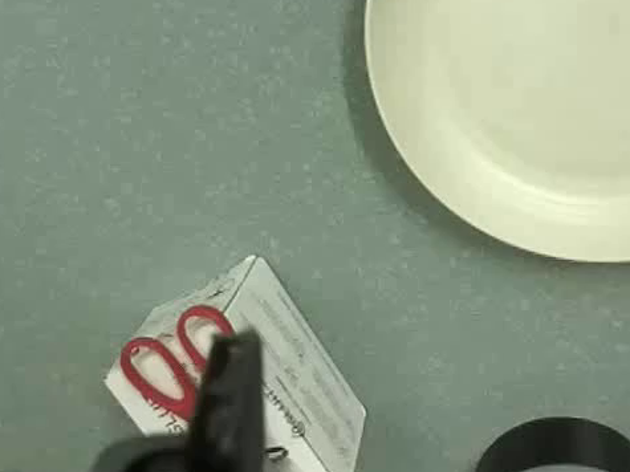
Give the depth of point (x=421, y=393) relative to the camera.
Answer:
63.1 centimeters.
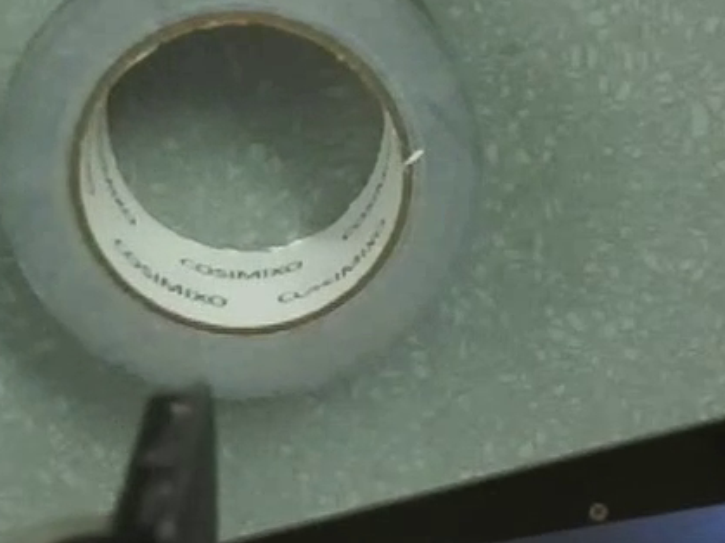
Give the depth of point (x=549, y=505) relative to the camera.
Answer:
55.9 centimeters.
